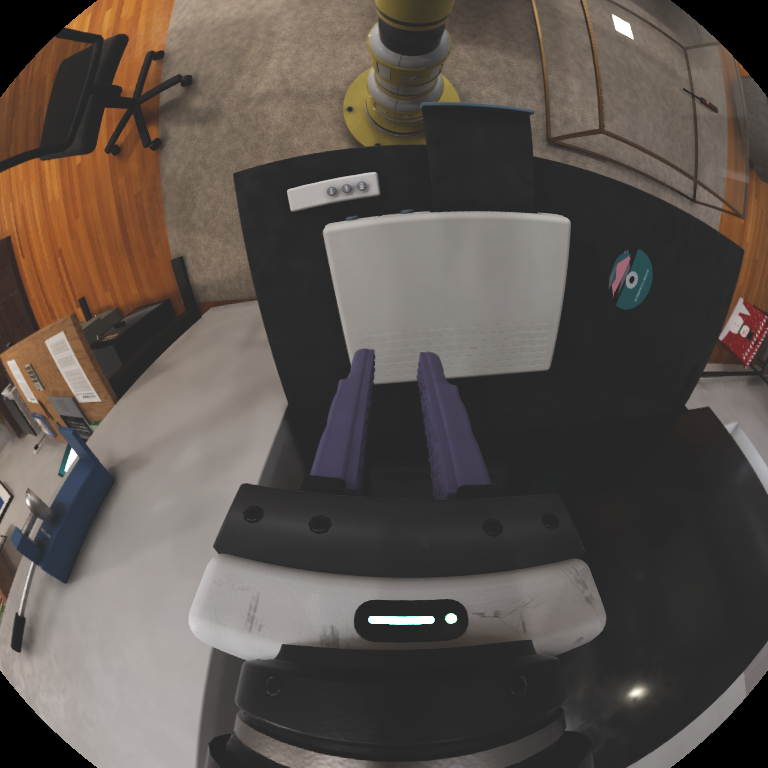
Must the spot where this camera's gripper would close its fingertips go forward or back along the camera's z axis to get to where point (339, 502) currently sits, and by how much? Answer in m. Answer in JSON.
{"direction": "back", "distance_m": 0.108}

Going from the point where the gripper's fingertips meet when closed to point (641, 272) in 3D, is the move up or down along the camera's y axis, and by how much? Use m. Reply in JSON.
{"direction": "up", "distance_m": 0.190}

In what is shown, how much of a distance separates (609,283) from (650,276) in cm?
11.2

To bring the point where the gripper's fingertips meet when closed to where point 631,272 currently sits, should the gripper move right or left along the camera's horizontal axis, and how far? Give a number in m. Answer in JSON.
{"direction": "right", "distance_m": 0.431}

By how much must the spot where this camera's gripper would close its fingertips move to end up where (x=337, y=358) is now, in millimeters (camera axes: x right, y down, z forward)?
(-87, -32, 324)

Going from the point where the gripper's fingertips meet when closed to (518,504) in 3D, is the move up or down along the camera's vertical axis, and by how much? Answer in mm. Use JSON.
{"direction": "down", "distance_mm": 41}

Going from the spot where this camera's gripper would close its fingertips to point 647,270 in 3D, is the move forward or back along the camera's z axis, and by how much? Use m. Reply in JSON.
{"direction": "forward", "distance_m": 0.174}

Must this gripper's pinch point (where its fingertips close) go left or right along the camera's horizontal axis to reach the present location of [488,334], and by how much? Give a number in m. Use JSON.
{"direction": "right", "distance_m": 0.138}

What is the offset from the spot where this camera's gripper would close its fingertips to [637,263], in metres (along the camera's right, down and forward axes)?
(0.440, -0.201, 0.171)

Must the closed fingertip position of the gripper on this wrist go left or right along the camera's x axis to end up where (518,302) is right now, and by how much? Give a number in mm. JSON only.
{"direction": "right", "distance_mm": 174}

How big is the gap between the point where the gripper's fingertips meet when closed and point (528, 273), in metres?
0.272

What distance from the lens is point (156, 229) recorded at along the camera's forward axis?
949 mm

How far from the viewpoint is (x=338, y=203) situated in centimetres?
33.6

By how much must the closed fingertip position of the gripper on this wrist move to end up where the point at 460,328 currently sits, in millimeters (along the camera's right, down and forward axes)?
(97, -63, 210)

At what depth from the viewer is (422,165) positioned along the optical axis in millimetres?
300

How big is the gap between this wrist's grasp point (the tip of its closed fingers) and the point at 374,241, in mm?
214

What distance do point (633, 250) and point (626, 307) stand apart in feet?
0.365

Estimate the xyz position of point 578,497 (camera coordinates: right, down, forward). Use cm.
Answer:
(32.4, 18.9, 38.0)

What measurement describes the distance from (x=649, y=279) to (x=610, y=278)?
0.108m

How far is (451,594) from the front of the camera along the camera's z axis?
1.60 inches
